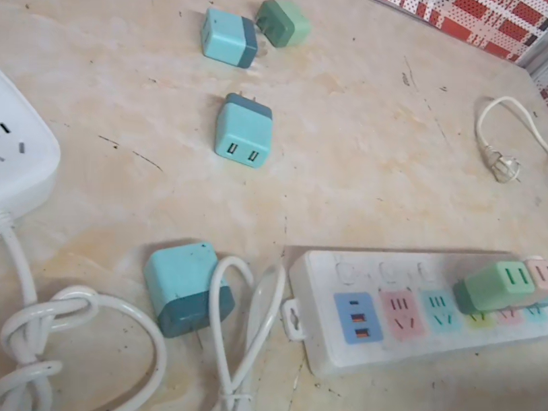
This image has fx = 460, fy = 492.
> If the image's left-right axis were reversed, which side of the teal plug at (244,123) would the white power strip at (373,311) be on: left or right?
Left
> If the teal plug were spun around to face directly away from the white power strip, which side of the picture would it be facing, left or right?
Left
> After rotating the image 180 degrees, would the white power strip be shown lower than the teal plug?
No
